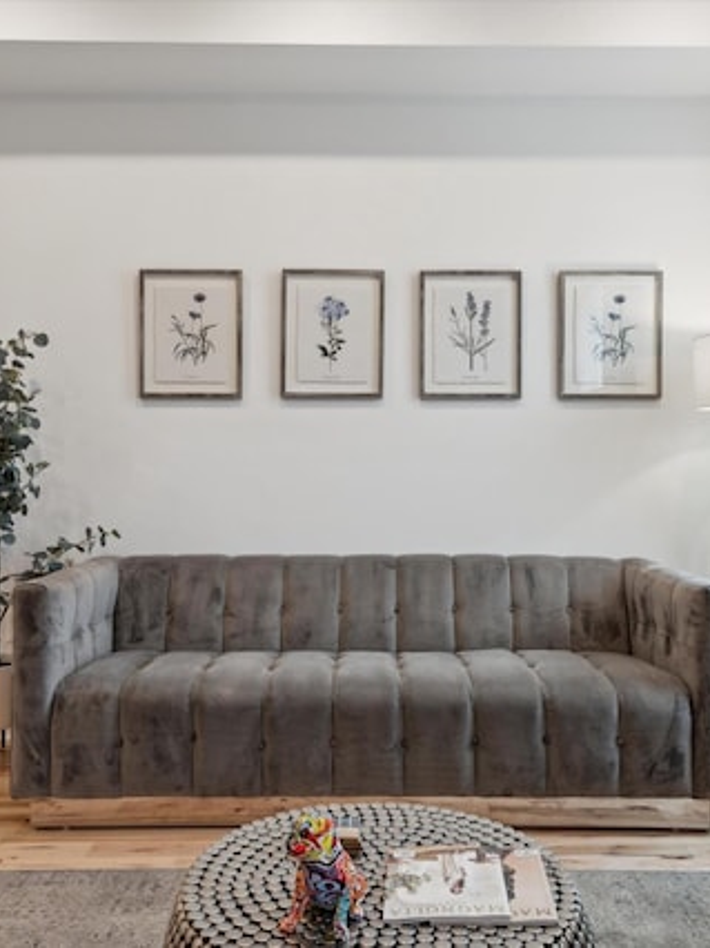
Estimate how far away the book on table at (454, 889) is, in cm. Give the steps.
Opposite edges: (385, 886), (507, 886)
Actual span ≈ 20.4 cm
Apparent span = 507 - 385 = 122 px
Focal length ≈ 820 px
Depth = focal length * actual span / apparent span = 820 * 20.4 / 122 = 137.1 cm
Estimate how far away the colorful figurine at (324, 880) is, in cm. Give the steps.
Opposite edges: (303, 813), (348, 947)
Actual span ≈ 22.3 cm
Apparent span = sqrt((348 - 303)^2 + (947 - 813)^2) = 141 px
Depth = focal length * actual span / apparent span = 820 * 22.3 / 141 = 129.7 cm
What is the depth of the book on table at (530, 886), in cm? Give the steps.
Opposite edges: (525, 847), (535, 925)
Actual span ≈ 13.3 cm
Apparent span = sqrt((535 - 525)^2 + (925 - 847)^2) = 79 px
Depth = focal length * actual span / apparent span = 820 * 13.3 / 79 = 138.1 cm
